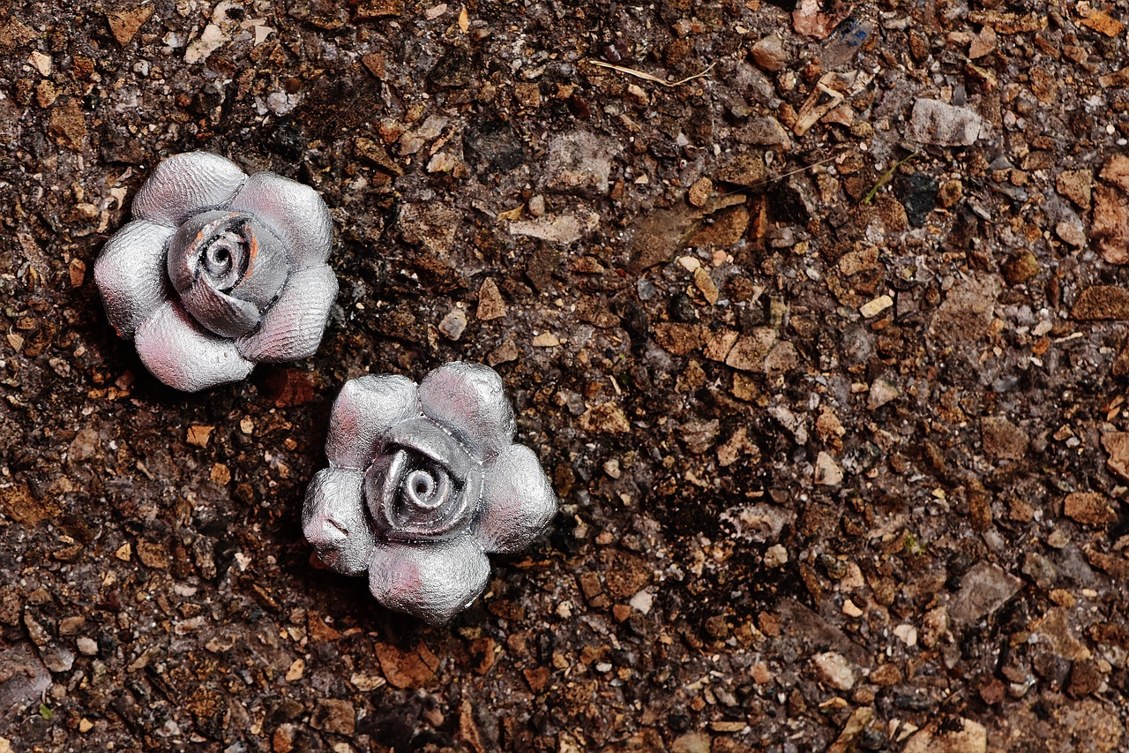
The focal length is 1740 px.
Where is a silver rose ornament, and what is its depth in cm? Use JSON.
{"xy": [424, 487], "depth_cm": 25.9}
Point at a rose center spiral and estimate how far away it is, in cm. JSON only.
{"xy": [227, 270], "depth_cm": 26.1}
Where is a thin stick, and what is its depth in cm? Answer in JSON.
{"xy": [649, 76], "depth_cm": 28.0}
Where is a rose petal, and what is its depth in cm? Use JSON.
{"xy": [188, 351], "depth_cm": 26.5}
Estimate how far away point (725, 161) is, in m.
0.28
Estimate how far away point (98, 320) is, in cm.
27.4
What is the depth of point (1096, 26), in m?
0.29
